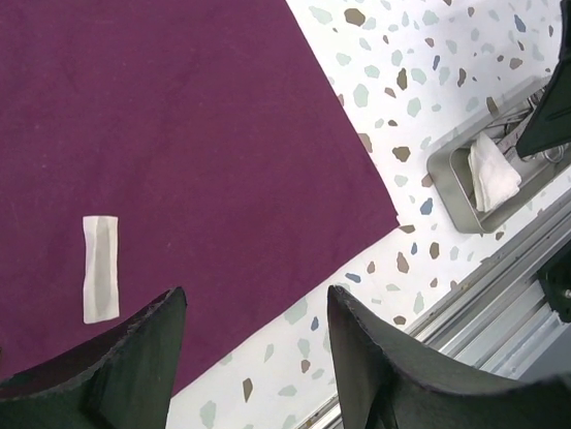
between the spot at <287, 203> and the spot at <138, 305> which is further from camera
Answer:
the spot at <287, 203>
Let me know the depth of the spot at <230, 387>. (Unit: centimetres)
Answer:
~30.5 cm
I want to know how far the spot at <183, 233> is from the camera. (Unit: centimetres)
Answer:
~29.3 cm
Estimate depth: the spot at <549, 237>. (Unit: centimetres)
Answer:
~44.9 cm
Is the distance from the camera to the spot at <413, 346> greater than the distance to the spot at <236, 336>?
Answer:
no
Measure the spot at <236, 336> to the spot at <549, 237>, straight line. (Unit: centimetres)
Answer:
~36.9 cm
